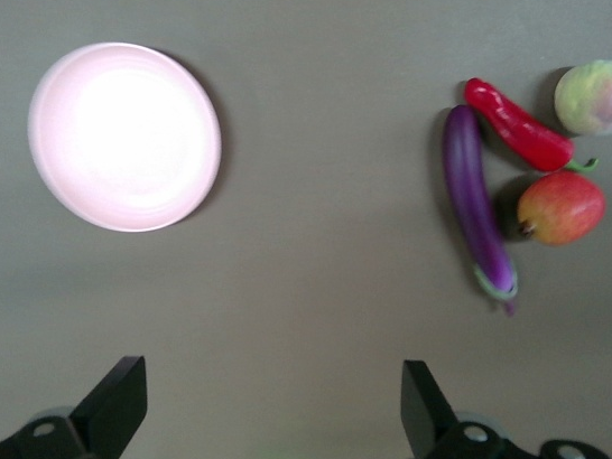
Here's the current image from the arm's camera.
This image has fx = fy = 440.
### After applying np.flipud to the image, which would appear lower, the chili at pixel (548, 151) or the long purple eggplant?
the chili

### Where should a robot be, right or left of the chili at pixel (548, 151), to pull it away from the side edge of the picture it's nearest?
left

